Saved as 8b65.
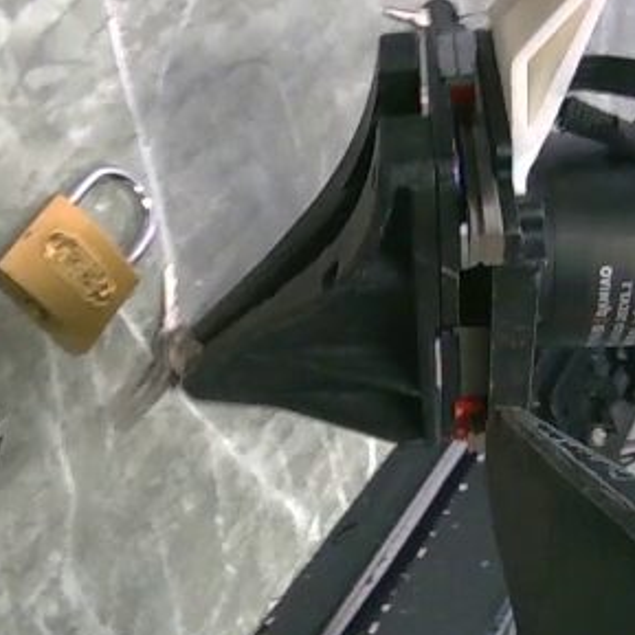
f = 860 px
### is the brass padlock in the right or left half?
left

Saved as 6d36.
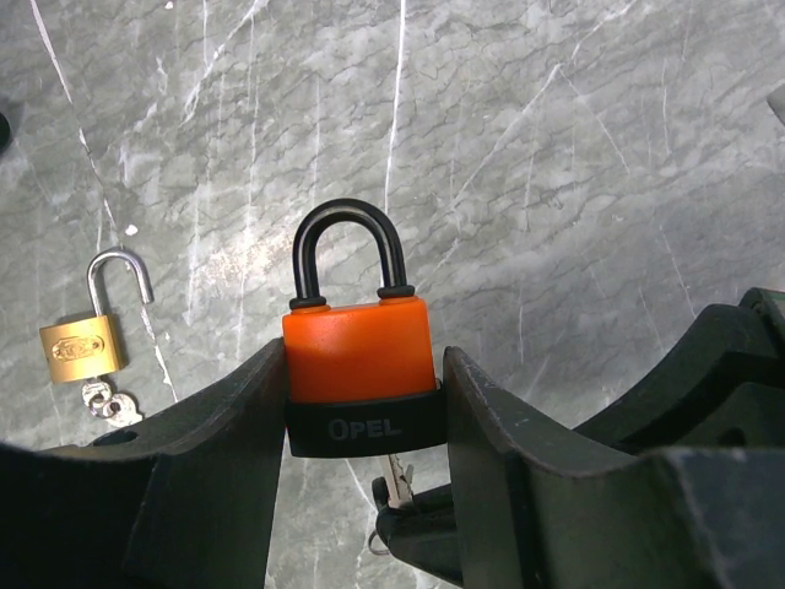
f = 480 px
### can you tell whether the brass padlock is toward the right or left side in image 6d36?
left

